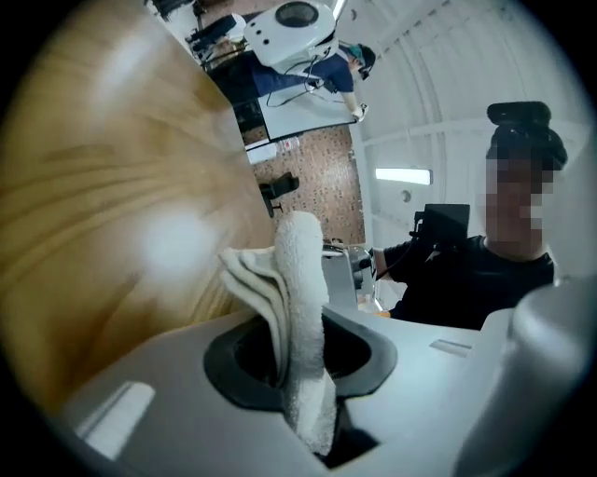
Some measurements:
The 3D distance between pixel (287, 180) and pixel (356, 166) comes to 1.68 m.
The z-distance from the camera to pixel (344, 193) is 3.19 m.
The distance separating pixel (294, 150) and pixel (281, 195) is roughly 0.97 m.
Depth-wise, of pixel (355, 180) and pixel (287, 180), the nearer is pixel (287, 180).
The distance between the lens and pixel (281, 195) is 2.85 m.
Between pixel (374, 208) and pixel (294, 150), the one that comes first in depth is pixel (294, 150).
